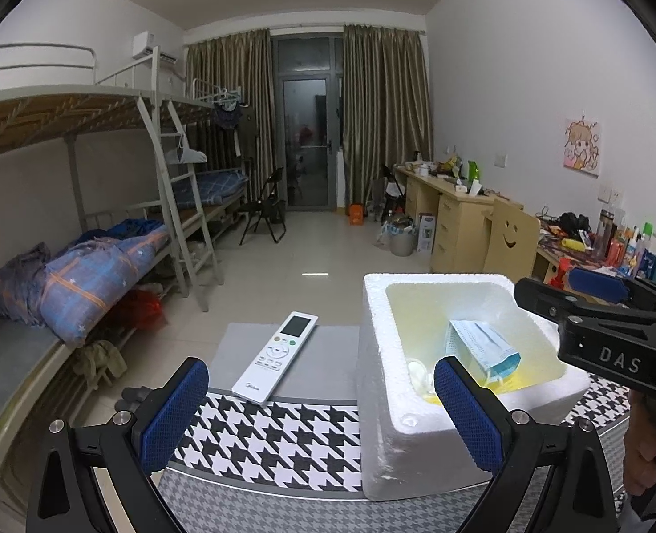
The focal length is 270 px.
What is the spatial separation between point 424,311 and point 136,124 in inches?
114.00

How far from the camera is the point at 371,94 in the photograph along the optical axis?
304.4 cm

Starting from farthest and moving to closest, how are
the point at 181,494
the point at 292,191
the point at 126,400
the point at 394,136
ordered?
the point at 292,191, the point at 394,136, the point at 126,400, the point at 181,494

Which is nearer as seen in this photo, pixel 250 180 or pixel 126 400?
pixel 126 400

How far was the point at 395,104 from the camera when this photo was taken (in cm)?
310.1

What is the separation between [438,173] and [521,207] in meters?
1.172

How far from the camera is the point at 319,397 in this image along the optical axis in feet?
1.061

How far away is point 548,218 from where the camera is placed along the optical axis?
1159mm

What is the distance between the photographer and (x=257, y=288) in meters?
2.030

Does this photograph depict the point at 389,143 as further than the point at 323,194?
No

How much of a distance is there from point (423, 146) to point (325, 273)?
238.0 cm

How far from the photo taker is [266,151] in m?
3.362

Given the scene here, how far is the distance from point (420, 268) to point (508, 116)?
1.539 m

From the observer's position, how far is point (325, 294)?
1959 millimetres

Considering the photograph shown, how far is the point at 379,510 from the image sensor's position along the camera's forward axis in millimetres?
184

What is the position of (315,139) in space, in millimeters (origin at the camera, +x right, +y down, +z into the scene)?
(-165, -1762, 3498)

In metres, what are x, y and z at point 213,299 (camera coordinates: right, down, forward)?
(-0.836, 0.237, 1.872)

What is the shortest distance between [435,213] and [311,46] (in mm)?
2857

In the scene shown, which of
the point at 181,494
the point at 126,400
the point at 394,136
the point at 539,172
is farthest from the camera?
the point at 394,136

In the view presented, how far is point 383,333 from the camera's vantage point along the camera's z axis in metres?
0.196

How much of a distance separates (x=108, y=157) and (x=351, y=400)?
9.250 ft

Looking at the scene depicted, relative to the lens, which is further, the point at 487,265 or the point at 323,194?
the point at 323,194

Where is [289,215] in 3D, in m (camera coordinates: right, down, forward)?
(-0.538, -0.710, 3.747)
